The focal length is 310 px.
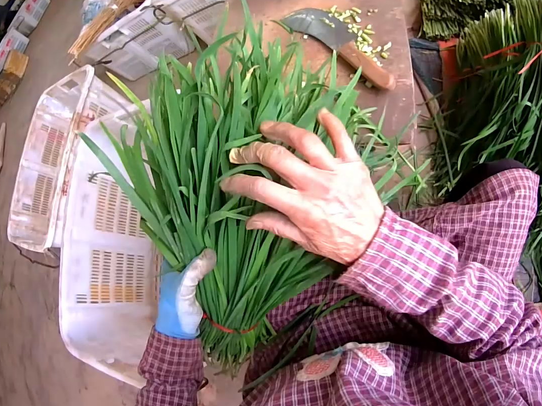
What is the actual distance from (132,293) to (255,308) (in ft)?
2.382

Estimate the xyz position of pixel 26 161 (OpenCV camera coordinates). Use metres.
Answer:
(-1.027, -0.171, 0.987)

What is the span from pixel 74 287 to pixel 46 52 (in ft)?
7.822

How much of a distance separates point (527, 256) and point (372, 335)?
56.0 cm

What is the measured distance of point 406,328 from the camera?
37.4 cm

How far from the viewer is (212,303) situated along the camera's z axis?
370 millimetres

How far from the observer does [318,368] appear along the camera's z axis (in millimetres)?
280

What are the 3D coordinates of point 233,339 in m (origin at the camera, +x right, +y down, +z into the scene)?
(-0.051, 0.189, 0.393)

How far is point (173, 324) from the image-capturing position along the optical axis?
0.340 metres

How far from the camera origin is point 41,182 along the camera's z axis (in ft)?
3.506

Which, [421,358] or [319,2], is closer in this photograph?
[421,358]

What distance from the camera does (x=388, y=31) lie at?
17.55 inches

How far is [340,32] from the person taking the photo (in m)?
0.465

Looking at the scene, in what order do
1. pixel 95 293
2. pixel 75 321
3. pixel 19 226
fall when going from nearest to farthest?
pixel 75 321
pixel 95 293
pixel 19 226

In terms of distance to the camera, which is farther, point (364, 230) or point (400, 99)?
point (400, 99)

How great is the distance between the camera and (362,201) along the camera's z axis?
244mm

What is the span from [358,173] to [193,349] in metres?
0.294

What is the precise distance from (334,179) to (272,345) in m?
0.338

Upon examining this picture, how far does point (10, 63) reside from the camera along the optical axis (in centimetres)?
188.1

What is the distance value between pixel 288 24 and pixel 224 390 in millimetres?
979

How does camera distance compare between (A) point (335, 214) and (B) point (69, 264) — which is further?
(B) point (69, 264)

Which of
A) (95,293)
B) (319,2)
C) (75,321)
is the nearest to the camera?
(319,2)

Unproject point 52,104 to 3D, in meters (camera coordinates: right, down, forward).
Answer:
(-0.989, -0.447, 1.084)
